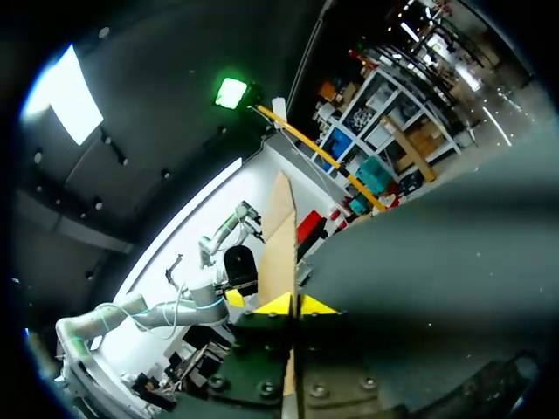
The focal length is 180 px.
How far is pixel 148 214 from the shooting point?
2797 millimetres

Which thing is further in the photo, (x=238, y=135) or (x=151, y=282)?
(x=238, y=135)

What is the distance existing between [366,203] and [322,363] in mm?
2973

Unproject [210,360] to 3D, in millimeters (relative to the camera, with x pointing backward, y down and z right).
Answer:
(-1929, 1994, -1204)

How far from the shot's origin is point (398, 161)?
7.495 feet

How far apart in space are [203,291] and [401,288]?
0.475 m

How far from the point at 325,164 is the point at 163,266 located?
367.8cm

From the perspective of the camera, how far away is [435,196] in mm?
276

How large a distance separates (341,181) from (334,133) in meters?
1.039

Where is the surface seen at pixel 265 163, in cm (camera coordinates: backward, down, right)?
(-374.3, -129.1, -56.2)

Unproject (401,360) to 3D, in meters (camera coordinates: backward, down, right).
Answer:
(-0.120, 0.136, 0.109)

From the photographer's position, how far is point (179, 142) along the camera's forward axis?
8.032 ft

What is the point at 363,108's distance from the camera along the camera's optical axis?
209.6cm

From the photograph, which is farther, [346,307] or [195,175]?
[195,175]

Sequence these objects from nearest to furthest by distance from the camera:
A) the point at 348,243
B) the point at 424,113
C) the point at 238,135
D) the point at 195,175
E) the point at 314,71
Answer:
the point at 348,243 → the point at 424,113 → the point at 314,71 → the point at 195,175 → the point at 238,135

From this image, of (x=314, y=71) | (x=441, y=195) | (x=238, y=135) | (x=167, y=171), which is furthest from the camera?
(x=238, y=135)

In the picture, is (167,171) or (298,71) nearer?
(298,71)

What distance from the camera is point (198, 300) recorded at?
43.7 centimetres

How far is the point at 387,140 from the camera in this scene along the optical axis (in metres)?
2.101

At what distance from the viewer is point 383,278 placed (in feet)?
0.876

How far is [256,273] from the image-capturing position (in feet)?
1.252

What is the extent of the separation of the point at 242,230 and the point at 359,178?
202.3cm

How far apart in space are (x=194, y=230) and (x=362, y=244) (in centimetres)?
325.7
